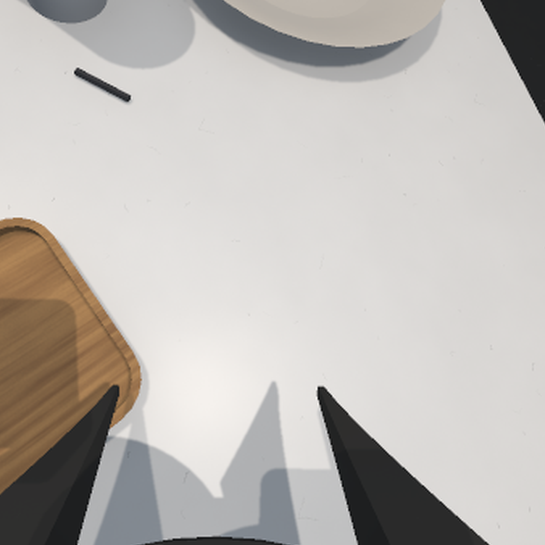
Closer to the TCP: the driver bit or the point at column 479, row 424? Between the driver bit and the point at column 479, row 424, the end effector is closest to the point at column 479, row 424.
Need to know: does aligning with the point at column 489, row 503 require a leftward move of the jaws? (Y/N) N
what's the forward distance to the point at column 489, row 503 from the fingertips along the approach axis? The point at column 489, row 503 lies ahead of the gripper tips, along the gripper axis, by 0.6 inches.
